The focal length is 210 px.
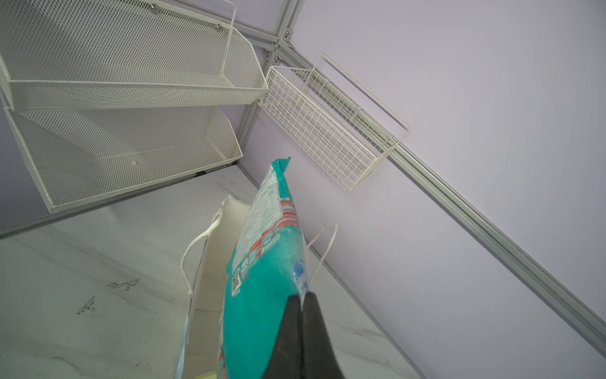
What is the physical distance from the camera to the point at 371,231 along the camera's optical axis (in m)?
0.579

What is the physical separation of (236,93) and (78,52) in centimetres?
21.5

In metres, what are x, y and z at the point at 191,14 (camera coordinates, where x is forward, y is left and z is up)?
(0.367, 0.187, 0.273)

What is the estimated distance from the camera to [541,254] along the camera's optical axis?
39.4 cm

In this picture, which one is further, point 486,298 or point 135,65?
point 486,298

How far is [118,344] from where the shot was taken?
1.161 feet

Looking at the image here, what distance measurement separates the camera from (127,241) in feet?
1.493

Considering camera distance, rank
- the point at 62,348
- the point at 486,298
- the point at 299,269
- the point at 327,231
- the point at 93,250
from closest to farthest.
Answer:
the point at 299,269 < the point at 62,348 < the point at 93,250 < the point at 486,298 < the point at 327,231

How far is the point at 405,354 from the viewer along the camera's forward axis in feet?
2.024

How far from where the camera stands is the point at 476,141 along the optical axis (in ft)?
1.319

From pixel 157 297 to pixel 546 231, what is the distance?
0.735 meters

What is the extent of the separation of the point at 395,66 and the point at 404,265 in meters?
0.445

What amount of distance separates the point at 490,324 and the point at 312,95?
65.0cm

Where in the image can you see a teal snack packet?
(262,262)

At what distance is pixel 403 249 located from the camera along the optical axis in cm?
54.1

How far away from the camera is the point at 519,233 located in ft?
1.321

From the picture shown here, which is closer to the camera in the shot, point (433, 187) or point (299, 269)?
point (299, 269)

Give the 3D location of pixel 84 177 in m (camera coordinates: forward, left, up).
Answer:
(0.374, 0.378, 0.009)
